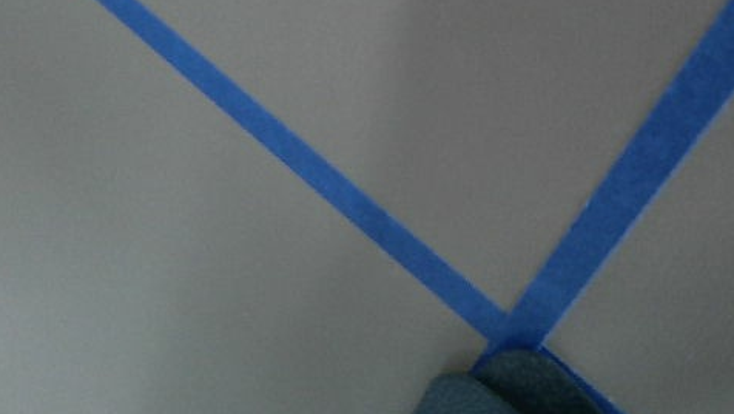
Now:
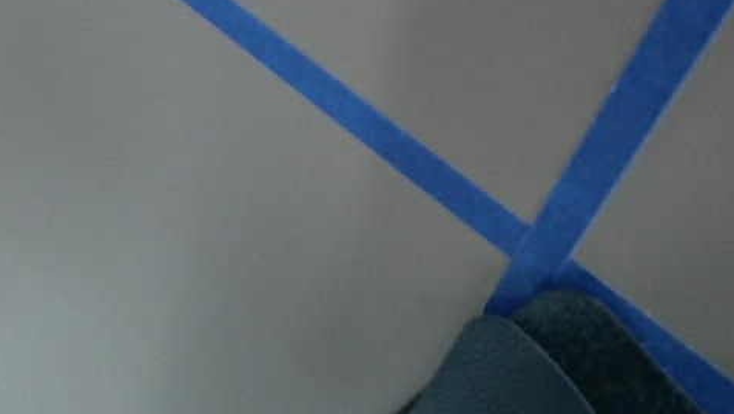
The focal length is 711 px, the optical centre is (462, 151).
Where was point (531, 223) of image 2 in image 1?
[508, 311]
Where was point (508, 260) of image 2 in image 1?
[486, 341]
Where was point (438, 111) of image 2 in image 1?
[426, 205]
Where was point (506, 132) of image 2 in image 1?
[488, 230]
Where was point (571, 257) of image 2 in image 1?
[543, 344]
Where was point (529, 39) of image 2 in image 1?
[513, 152]
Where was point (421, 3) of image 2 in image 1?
[415, 109]
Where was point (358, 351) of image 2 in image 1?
[337, 409]
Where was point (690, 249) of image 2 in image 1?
[648, 347]
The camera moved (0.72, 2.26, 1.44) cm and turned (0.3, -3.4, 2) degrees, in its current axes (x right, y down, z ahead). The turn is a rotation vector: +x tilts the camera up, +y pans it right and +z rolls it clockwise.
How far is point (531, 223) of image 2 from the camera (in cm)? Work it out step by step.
In image 1: (508, 311)
Lens distortion: small
With the camera's turn undone = (508, 311) rotated by (-0.3, 3.4, -2) degrees = (556, 313)
Shift in y = 313 - 223 = 90 px
Pixels from centre = 313 - 151 = 162 px
Depth = (focal length * move down - pixels from centre * move ahead) / shift = (711 * 2.26 - 162 * 1.44) / 90 = (1606.86 - 233.28) / 90 = 1373.58 / 90 = 15.3 cm
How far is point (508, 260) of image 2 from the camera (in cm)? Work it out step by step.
In image 1: (486, 341)
Lens distortion: small
With the camera's turn undone = (486, 341) rotated by (-0.3, 3.4, -2) degrees = (535, 344)
Shift in y = 344 - 260 = 84 px
Pixels from centre = 344 - 151 = 193 px
Depth = (focal length * move down - pixels from centre * move ahead) / shift = (711 * 2.26 - 193 * 1.44) / 84 = (1606.86 - 277.92) / 84 = 1328.94 / 84 = 15.8 cm
